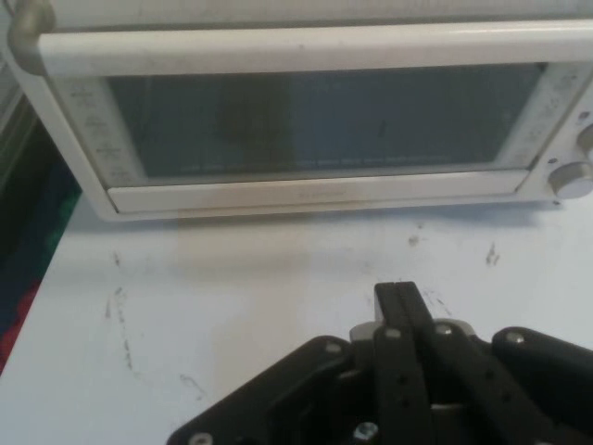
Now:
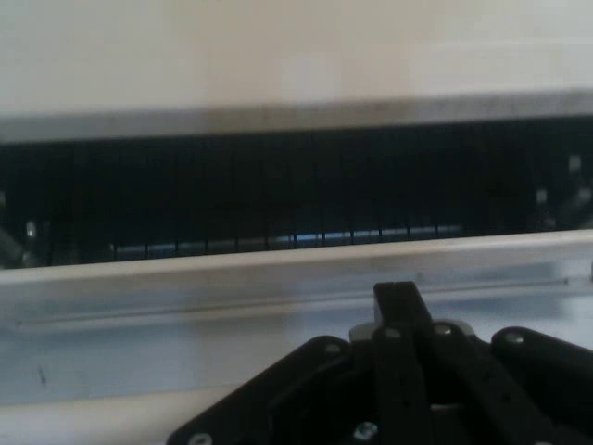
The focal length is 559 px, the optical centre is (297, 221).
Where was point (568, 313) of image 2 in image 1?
[538, 223]
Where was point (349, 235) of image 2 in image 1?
[361, 162]
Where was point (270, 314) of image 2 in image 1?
[298, 218]
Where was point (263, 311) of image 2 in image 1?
[293, 214]
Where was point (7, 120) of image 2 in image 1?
out of view
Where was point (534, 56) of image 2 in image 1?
out of view
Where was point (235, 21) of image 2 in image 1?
out of view
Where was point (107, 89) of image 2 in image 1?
out of view
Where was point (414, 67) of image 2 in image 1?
out of view
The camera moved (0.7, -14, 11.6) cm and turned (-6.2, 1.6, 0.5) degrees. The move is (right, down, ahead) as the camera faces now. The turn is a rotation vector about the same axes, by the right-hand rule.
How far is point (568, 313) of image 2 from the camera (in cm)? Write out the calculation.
Match in image 1: (538, 223)
Lens distortion: small
With the camera's turn undone = (538, 223) rotated by (6.2, -1.6, -0.5) degrees = (521, 161)
Disparity in y = 161 - 313 = -152 px
Pixels from centre = 161 - 221 = -60 px
Depth = (focal length × move down - pixels from centre × move ahead) / disparity = (559 × (-14) - (-60) × 11.6) / (-152) = (-7826 - (-696)) / (-152) = -7130 / (-152) = 46.9 cm
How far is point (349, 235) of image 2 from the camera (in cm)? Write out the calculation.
Match in image 1: (361, 162)
Lens distortion: small
With the camera's turn undone = (361, 162) rotated by (6.2, -1.6, -0.5) degrees = (345, 100)
Disparity in y = 100 - 235 = -135 px
Pixels from centre = 100 - 221 = -121 px
Depth = (focal length × move down - pixels from centre × move ahead) / disparity = (559 × (-14) - (-121) × 11.6) / (-135) = (-7826 - (-1403.6)) / (-135) = -6422.4 / (-135) = 47.6 cm
